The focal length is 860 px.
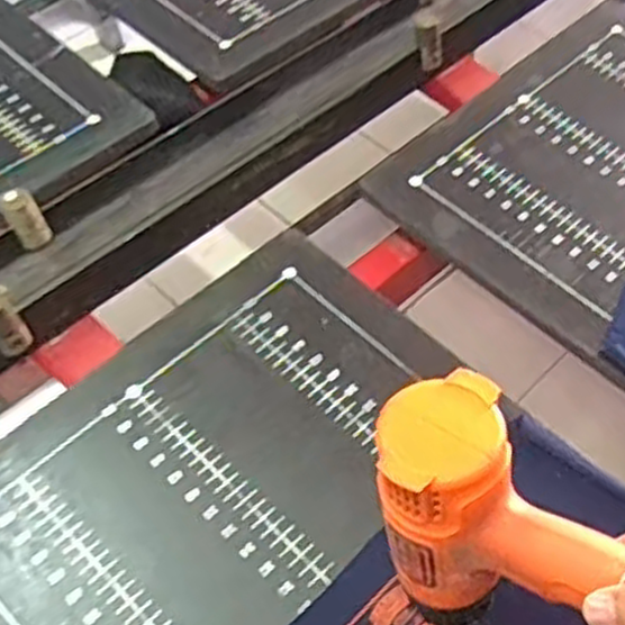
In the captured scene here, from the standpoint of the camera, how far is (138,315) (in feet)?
5.961

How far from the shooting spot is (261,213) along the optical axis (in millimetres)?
2063

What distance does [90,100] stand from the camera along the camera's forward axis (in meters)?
0.922

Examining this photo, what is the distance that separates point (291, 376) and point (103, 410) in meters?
0.144

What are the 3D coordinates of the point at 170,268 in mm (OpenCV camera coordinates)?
(-293, -93, 1917)

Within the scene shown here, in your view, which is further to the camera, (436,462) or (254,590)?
(254,590)

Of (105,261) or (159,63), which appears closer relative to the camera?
(105,261)

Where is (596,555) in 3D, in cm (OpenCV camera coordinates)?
(12.7, 10.9, 36.7)

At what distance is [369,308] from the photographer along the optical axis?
72.6cm

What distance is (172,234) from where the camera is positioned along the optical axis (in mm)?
836

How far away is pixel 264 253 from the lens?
0.764m

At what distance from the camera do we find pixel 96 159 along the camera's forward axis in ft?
2.804

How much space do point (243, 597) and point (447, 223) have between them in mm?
362

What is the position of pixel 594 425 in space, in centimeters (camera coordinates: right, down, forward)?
(37.4, 15.1, 109.4)

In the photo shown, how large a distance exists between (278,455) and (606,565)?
1.079ft

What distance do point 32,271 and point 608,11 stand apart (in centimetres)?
67.9

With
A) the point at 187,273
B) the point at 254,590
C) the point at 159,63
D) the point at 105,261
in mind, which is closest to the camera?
the point at 254,590

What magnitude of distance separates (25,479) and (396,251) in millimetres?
378

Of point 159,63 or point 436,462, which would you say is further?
point 159,63

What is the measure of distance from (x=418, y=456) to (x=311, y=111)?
57.2 centimetres

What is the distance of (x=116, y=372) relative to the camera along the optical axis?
71.9 cm

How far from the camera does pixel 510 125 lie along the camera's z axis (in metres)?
0.847

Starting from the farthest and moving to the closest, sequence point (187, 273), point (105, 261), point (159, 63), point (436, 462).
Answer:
1. point (187, 273)
2. point (159, 63)
3. point (105, 261)
4. point (436, 462)
